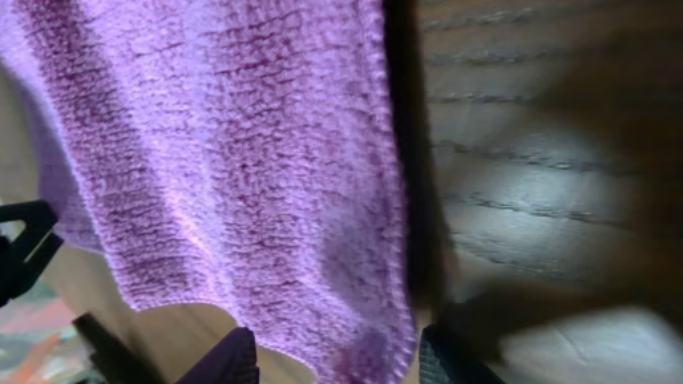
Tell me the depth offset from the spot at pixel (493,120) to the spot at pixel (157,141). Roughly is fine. About 8 centimetres further away.
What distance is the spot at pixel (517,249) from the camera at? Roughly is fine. Looks like 7 centimetres.
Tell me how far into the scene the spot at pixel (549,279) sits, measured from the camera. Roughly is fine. The camera is 7 centimetres from the spot at pixel (549,279).
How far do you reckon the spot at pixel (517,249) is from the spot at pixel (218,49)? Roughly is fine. Around 7 centimetres, point to point.
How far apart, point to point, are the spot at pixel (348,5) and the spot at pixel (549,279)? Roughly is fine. Roughly 5 centimetres in a straight line.
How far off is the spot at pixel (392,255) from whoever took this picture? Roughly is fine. 8 centimetres or so.
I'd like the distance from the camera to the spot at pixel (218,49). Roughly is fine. About 9 centimetres.
